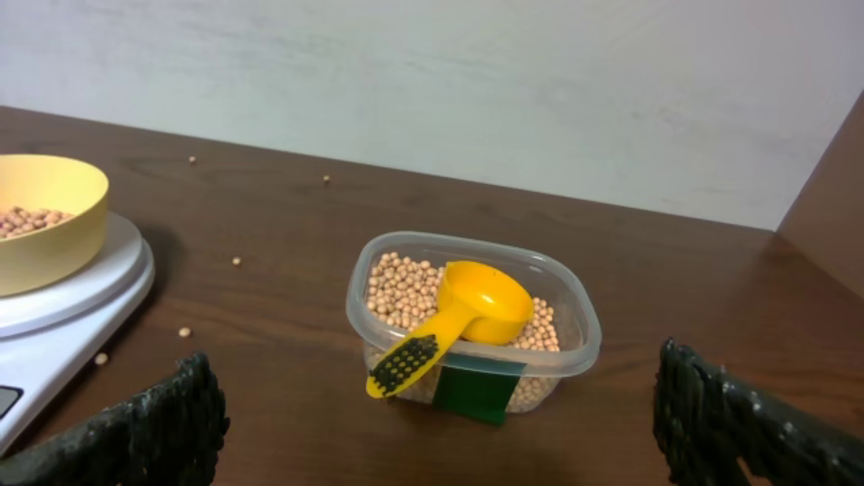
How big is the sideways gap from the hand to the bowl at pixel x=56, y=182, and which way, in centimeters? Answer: left by 26.8 cm
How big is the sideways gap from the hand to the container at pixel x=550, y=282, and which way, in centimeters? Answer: right by 9.0 cm
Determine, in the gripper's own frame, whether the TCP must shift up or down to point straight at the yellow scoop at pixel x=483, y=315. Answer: down
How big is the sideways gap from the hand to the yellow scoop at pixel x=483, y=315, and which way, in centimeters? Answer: right by 3.3 cm
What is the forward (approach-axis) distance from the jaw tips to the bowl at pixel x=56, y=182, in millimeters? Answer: 226 mm
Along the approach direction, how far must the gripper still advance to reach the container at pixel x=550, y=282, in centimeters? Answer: 21.3 cm
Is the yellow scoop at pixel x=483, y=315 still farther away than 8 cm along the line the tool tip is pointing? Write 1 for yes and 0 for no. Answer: 1
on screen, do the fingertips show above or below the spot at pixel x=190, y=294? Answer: below
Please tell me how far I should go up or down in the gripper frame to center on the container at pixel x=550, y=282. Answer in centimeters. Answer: down by 9.3 cm
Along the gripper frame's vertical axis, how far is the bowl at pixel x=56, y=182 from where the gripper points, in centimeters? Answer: down by 2.0 cm
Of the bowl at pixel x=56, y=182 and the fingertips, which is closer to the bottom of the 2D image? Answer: the fingertips
